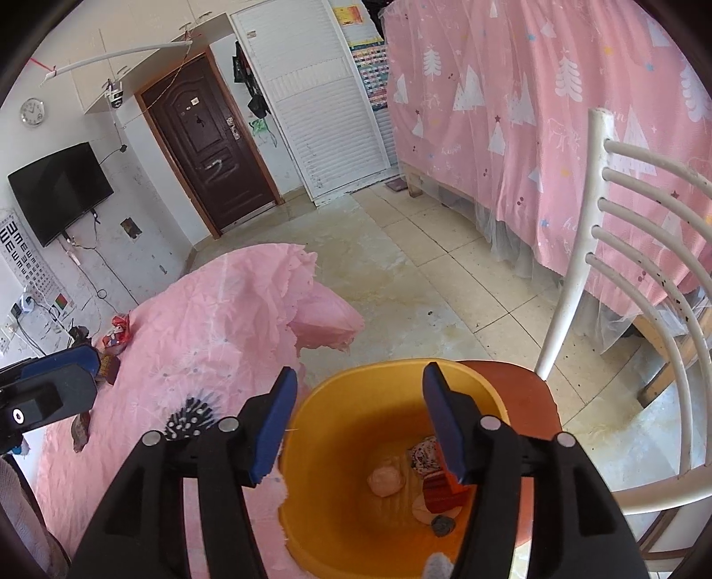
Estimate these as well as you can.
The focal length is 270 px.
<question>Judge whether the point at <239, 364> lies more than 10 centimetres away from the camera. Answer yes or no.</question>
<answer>yes</answer>
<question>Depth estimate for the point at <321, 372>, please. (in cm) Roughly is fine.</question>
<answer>109 centimetres</answer>
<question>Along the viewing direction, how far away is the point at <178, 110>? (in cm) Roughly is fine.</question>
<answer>177 centimetres</answer>
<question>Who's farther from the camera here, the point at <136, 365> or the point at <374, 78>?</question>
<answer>the point at <374, 78></answer>
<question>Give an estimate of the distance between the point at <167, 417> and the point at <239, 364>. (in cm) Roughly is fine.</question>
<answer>7 centimetres</answer>
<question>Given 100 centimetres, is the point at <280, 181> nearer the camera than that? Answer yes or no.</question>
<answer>no</answer>
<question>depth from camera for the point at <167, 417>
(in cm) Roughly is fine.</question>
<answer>16 centimetres</answer>
